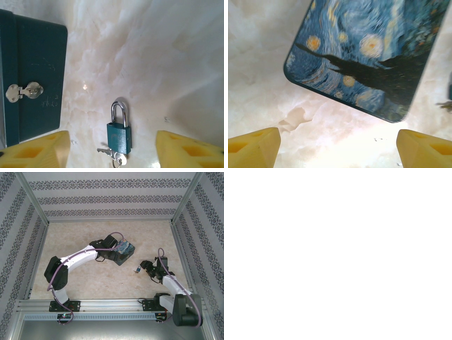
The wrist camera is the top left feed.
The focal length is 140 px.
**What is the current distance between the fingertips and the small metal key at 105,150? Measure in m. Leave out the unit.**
0.072

